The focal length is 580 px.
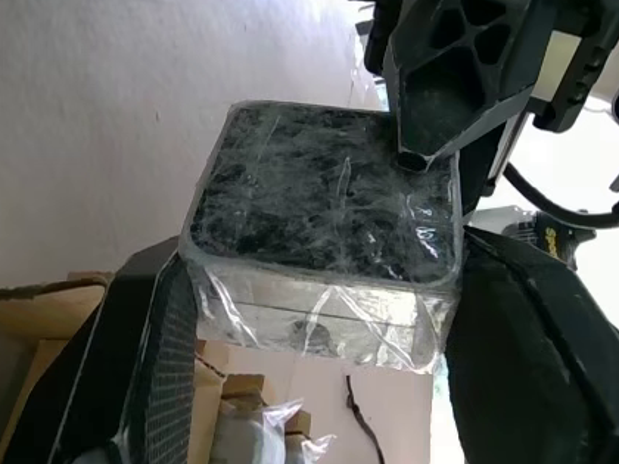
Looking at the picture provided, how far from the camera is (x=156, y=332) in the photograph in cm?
7.4

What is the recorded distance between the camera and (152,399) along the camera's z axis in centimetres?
6.6

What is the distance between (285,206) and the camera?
9.5 centimetres

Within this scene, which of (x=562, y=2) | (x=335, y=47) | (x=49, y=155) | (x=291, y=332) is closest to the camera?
(x=291, y=332)

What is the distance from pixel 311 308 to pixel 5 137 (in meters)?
0.12

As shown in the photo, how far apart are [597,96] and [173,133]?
15.7cm

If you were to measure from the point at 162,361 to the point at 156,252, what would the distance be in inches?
1.00

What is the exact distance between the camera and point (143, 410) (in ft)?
0.20

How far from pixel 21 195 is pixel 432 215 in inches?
4.94

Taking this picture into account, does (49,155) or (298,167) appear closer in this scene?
(298,167)

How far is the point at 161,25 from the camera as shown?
0.24m

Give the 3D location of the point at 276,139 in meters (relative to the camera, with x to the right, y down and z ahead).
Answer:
(-0.006, -0.017, 0.107)

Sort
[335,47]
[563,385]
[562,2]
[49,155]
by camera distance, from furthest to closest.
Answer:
[335,47], [49,155], [562,2], [563,385]

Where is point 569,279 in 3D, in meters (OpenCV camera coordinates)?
(0.034, 0.006, 0.079)

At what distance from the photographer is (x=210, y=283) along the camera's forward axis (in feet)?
0.30

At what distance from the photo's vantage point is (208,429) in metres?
0.21

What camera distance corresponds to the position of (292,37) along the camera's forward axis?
0.39 m

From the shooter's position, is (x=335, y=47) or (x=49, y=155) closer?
(x=49, y=155)

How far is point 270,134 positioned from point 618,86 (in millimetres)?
103

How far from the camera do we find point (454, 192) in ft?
0.32

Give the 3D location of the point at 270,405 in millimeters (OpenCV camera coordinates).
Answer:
(-16, 68, 231)

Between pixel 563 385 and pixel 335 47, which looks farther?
pixel 335 47

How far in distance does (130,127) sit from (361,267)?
0.505 ft
